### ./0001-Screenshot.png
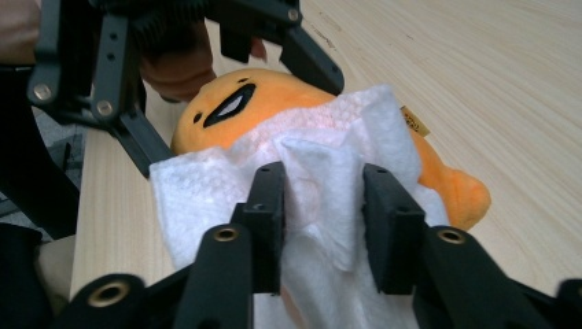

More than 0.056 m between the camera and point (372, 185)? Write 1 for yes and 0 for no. 1
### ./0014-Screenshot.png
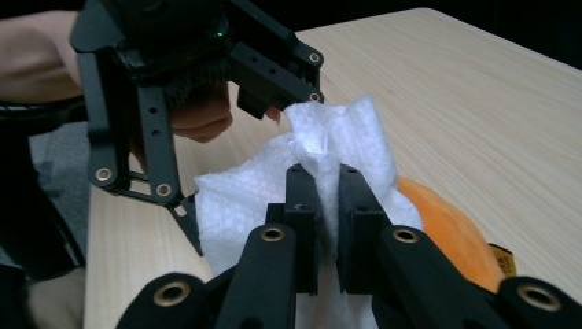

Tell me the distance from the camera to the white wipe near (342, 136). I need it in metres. About 0.115 m.
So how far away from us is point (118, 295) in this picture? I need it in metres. Estimated at 0.203 m.
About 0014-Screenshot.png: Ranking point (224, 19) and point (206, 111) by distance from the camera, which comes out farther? Point (206, 111) is further.
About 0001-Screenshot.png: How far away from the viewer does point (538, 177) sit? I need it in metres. About 0.198 m.
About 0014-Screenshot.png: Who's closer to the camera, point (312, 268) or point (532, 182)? Point (312, 268) sits closer.
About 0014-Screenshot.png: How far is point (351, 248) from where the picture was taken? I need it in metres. About 0.074 m from the camera.
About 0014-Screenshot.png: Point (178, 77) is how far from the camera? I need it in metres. Its depth is about 0.134 m.
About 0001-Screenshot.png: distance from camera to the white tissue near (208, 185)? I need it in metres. Close to 0.095 m.
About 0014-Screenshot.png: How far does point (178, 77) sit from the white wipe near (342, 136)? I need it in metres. My estimate is 0.078 m.
